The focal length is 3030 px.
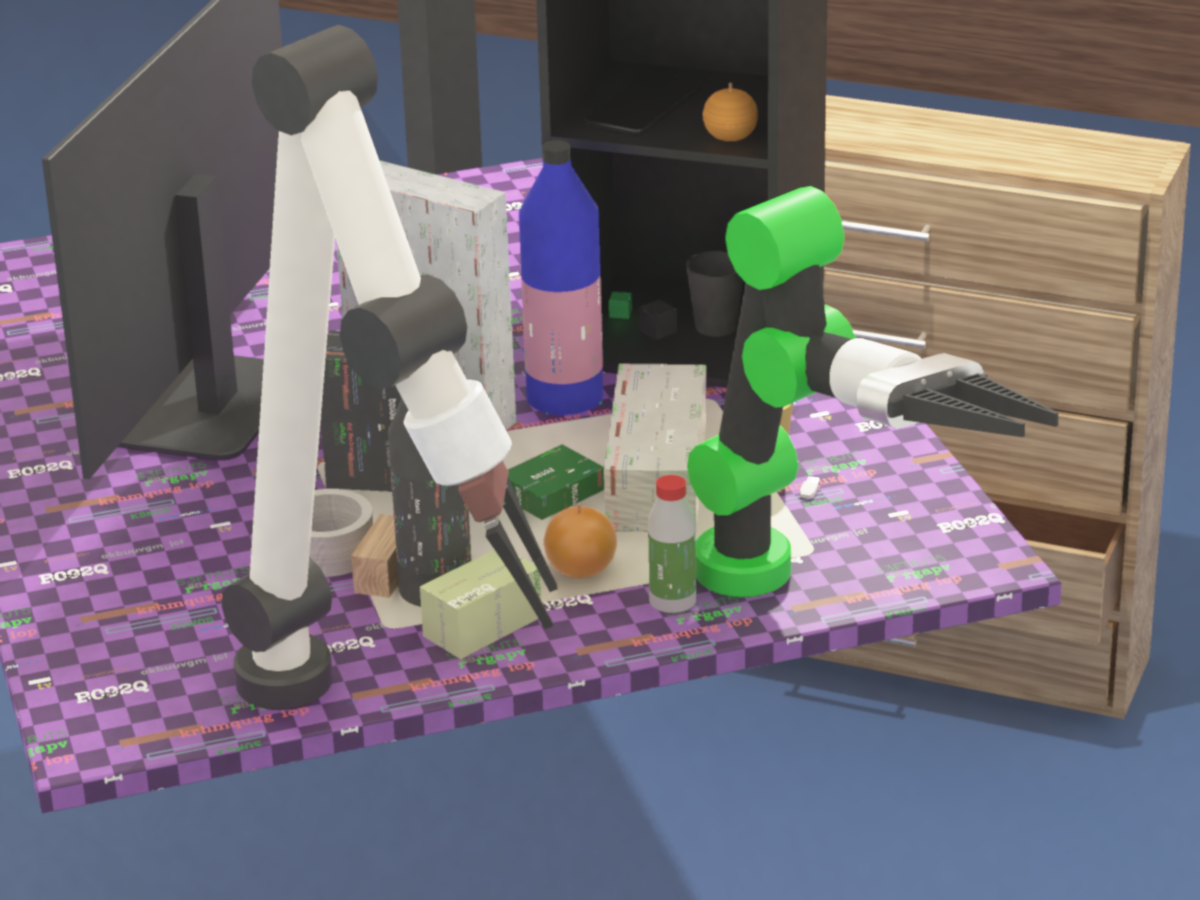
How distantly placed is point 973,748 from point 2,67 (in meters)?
3.233

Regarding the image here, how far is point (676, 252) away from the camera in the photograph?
3644mm

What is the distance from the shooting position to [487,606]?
2988mm

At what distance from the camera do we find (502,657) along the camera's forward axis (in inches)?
117.79

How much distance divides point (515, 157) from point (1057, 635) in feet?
7.405

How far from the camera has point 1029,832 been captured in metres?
4.241

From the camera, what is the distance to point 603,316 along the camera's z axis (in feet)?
11.780

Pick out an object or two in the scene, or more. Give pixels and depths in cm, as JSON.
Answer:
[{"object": "bottle", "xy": [672, 547], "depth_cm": 301.5}, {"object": "monitor", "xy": [168, 243], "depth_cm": 328.3}]

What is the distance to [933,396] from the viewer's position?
2.735 m

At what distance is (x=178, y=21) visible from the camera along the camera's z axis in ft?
22.730

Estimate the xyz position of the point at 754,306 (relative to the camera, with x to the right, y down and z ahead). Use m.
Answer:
(0.148, -0.137, 2.896)

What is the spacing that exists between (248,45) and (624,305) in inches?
21.06

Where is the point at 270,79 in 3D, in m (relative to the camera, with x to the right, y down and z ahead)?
(-0.276, -0.310, 2.534)

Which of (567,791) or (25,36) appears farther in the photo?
(25,36)

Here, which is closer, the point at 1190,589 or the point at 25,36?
the point at 1190,589

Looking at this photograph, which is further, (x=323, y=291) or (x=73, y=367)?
(x=73, y=367)

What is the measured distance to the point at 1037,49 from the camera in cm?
633.4

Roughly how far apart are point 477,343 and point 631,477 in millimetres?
261
